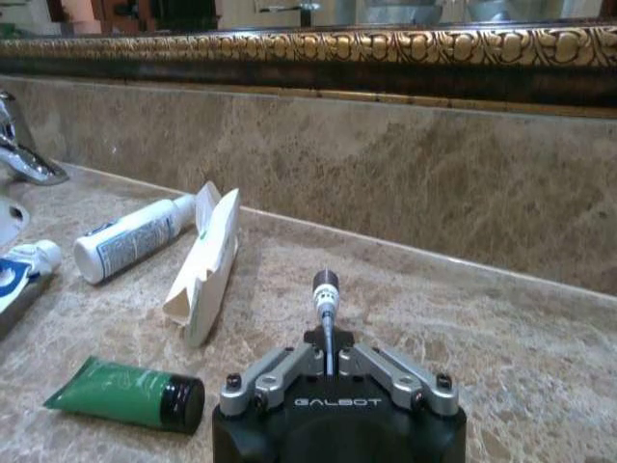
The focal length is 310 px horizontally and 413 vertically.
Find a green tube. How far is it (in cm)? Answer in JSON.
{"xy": [164, 400], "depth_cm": 19.2}
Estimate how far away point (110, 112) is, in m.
0.542
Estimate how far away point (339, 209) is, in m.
0.399
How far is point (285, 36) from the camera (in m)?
0.359
